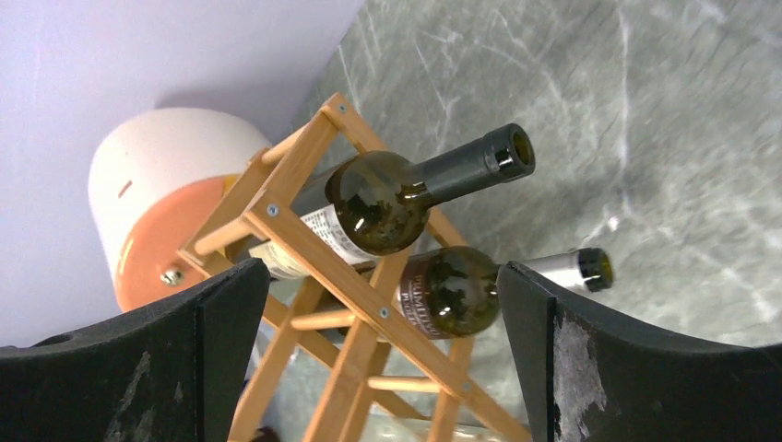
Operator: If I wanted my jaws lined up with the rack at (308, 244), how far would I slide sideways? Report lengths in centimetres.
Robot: 4.9 to the left
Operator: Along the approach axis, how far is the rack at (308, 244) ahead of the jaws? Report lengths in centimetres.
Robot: 6.3
